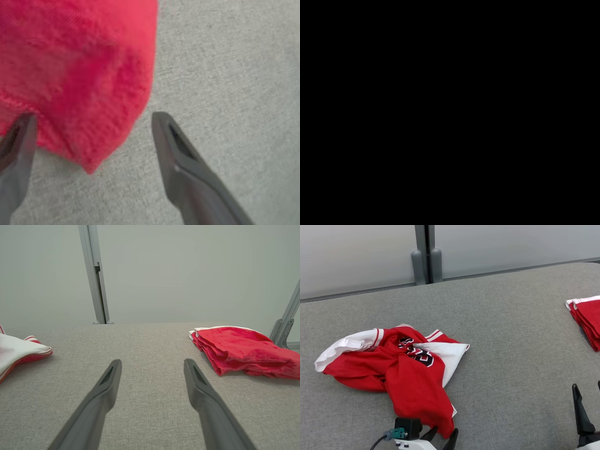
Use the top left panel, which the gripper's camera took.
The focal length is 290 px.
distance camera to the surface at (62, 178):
10.8 cm
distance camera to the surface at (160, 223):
13.4 cm
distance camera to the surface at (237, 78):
19.4 cm
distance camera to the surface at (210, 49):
18.3 cm
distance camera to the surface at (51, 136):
10.3 cm
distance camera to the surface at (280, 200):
20.1 cm
